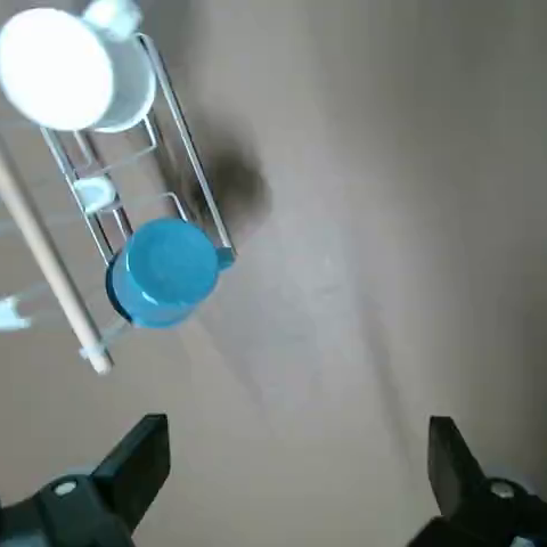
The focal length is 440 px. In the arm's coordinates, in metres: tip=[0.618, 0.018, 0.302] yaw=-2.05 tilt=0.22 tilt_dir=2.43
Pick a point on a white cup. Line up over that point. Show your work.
White cup: pixel (75, 73)
Going straight down, the gripper lands at: (336, 230)
Offset right in the image ≈ -0.143 m
Offset up in the image ≈ 0.130 m
Image right, in the arm's axes = (cos(yaw), sin(yaw)) = (cos(-2.05), sin(-2.05)) = (-0.461, -0.887)
Image up, in the arm's axes = (-sin(yaw), cos(yaw)) = (0.887, -0.461)
Move = offset right * image right + offset up * image up = -0.143 * (-0.461, -0.887) + 0.130 * (0.887, -0.461) = (0.181, 0.067) m
Target = tip + move = (0.618, 0.018) + (0.181, 0.067) = (0.799, 0.085) m
Distance to move = sqrt(0.181^2 + 0.067^2) = 0.193 m
Lined up already (within 0.02 m)? 0.193 >= 0.02, so no
